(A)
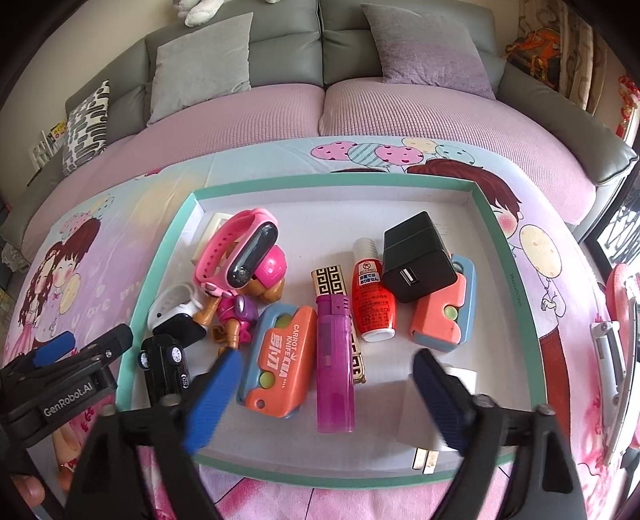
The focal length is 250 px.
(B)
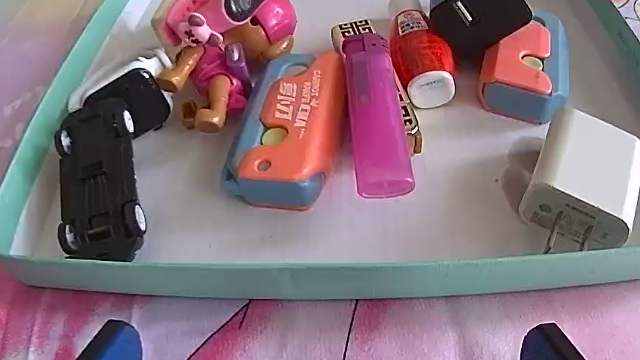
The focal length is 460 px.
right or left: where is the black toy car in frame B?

left

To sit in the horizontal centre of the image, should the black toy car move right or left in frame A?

right

